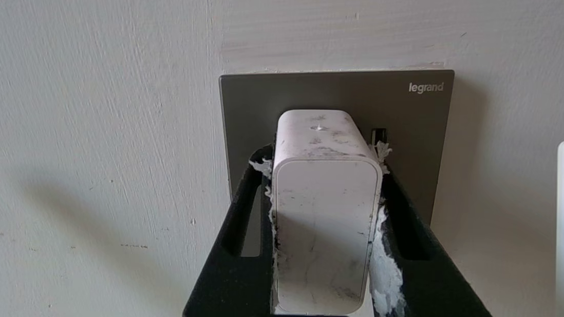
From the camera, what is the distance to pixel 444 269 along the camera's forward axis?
0.079 m

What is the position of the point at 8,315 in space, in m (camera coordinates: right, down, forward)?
(-0.161, 0.092, 0.194)

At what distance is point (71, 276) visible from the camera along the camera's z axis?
183 mm

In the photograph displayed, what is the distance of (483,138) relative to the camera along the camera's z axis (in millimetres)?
149

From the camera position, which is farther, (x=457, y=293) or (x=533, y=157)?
(x=533, y=157)

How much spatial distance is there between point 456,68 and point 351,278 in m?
0.098

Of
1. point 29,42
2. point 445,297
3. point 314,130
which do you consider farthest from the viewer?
point 29,42

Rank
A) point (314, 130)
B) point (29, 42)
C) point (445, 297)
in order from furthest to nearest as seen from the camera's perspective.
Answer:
point (29, 42), point (314, 130), point (445, 297)

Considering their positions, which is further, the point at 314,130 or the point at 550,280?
the point at 550,280

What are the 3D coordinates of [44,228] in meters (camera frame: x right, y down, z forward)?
(-0.124, 0.037, 0.174)

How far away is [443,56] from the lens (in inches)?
5.48

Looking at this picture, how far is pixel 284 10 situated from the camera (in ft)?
0.448

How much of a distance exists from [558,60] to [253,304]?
15.6cm

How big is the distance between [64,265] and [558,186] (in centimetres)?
25.5

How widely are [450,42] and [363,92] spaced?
0.041 m

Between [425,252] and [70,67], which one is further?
[70,67]

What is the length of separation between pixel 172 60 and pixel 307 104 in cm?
6.1

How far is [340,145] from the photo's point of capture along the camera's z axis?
104 millimetres

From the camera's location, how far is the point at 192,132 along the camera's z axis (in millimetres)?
154

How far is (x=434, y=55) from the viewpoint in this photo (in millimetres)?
139

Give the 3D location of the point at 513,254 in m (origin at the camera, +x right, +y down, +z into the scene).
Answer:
(0.118, 0.049, 0.166)

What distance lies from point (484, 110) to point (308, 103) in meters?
0.077

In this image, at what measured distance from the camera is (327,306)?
112mm
